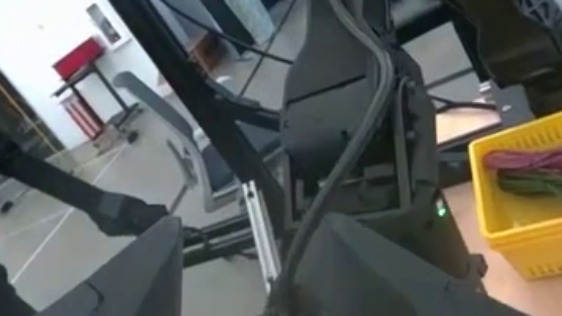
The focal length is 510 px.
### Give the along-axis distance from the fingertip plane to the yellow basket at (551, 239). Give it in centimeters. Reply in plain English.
Depth-wise, along the approach, the yellow basket at (551, 239) lies in front of the fingers by 26.1 centimeters.

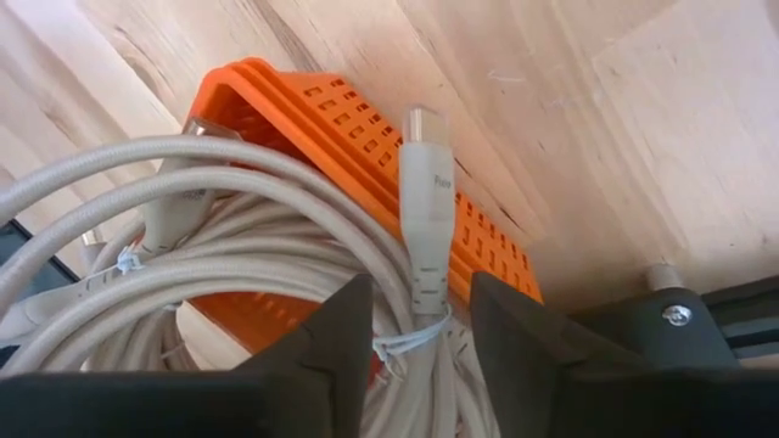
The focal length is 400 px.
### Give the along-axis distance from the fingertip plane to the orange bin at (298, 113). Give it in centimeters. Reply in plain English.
Depth-wise, along the approach, the orange bin at (298, 113) lies in front of the fingers by 2.2 centimeters.

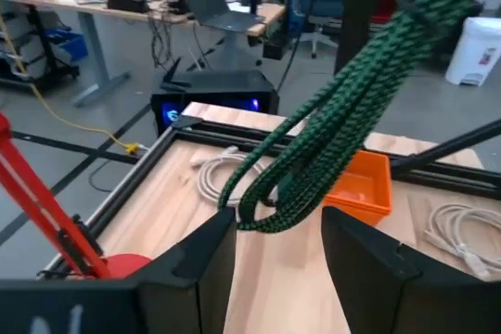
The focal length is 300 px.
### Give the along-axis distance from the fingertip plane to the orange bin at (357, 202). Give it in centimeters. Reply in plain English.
Depth-wise, along the approach, the orange bin at (357, 202) lies in front of the fingers by 35.1 centimeters.

